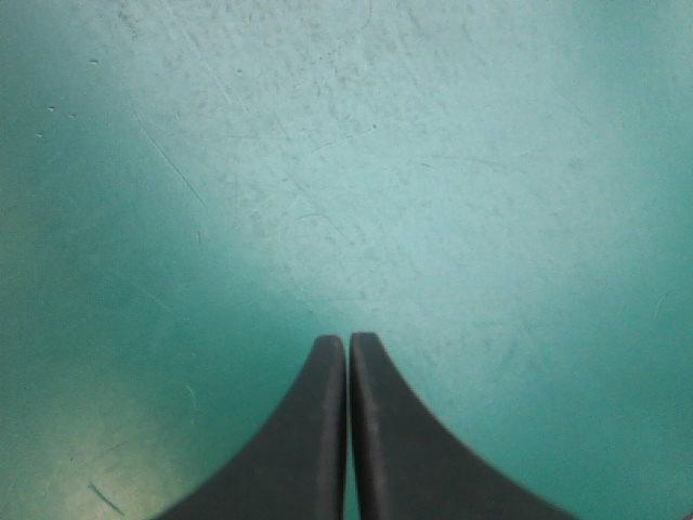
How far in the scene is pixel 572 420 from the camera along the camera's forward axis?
0.246 meters

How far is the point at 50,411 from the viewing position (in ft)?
0.771

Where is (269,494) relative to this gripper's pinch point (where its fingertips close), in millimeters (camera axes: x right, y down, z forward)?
(-10, -1, -57)

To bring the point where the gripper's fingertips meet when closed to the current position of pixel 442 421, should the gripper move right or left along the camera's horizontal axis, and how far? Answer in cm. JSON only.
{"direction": "right", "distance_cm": 4.4}

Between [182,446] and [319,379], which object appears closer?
[319,379]

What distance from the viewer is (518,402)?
0.809 ft

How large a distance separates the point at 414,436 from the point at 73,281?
214 mm

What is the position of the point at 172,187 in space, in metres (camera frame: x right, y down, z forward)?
(-0.080, -0.022, 0.254)

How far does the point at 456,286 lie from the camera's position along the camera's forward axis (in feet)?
0.833

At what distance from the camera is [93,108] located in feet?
0.846

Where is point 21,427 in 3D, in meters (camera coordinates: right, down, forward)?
(-0.138, 0.084, 0.233)

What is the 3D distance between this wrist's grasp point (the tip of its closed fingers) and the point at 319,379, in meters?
0.027

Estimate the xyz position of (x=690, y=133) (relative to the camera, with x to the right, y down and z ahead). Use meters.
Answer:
(0.175, -0.050, 0.272)

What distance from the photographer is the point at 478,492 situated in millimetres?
62

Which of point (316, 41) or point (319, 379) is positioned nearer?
point (319, 379)

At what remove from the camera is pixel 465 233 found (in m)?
0.258

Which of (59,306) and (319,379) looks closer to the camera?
(319,379)

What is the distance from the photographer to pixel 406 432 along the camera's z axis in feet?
0.255

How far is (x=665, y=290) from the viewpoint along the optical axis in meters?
0.258

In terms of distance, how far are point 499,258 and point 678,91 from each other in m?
0.129

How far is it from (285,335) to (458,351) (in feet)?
0.264

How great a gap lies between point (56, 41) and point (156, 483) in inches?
8.31

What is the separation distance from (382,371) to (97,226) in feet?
0.643

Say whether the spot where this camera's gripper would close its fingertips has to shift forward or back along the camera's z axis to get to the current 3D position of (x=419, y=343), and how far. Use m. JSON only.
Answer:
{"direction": "forward", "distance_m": 0.129}

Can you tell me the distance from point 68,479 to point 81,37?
20.3 cm
